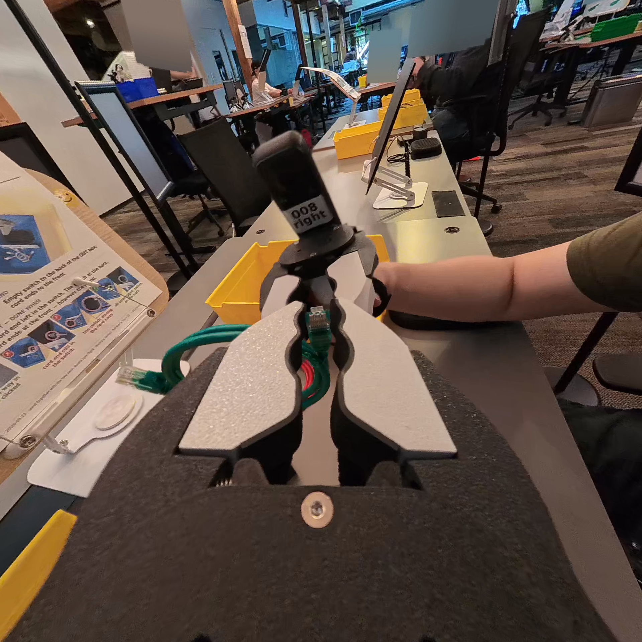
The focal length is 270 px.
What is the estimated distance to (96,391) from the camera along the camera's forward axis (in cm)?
50.0

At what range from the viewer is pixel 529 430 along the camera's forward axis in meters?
0.32

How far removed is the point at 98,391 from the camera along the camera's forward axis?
0.49m

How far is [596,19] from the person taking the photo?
333.0cm

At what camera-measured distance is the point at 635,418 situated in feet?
1.36

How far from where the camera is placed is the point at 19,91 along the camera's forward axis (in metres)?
3.42

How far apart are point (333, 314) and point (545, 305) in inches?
14.10

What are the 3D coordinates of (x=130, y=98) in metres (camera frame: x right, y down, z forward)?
(-1.277, -1.494, 1.809)

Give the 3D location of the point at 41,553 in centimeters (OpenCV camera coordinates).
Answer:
(-24.3, 20.3, 23.4)

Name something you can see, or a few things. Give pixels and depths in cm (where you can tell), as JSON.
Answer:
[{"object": "table", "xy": [469, 382], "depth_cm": 37.6}, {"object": "red cord", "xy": [307, 377]}, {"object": "instruction board", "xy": [69, 312], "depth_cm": 33.2}]

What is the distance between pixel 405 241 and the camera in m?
0.69

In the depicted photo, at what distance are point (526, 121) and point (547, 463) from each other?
507.4cm

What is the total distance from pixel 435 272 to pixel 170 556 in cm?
36.3

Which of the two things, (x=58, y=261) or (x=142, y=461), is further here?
(x=58, y=261)

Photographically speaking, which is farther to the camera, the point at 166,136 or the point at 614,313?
the point at 166,136

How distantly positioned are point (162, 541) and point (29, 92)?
5933 mm

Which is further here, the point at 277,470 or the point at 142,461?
the point at 277,470

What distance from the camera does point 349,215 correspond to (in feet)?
3.12
